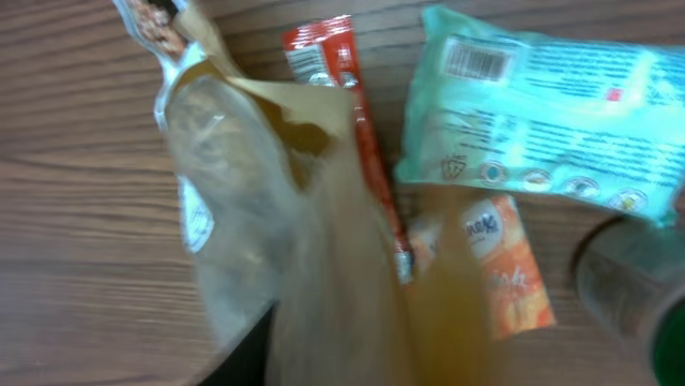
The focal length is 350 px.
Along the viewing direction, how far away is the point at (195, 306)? 23.0 centimeters
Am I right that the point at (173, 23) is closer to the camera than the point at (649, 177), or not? no
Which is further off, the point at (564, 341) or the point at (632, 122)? the point at (564, 341)
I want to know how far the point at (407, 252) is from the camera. 17.0 centimeters
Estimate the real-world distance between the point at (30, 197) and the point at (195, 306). 12.6 centimeters
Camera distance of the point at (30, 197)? 22.2 centimeters
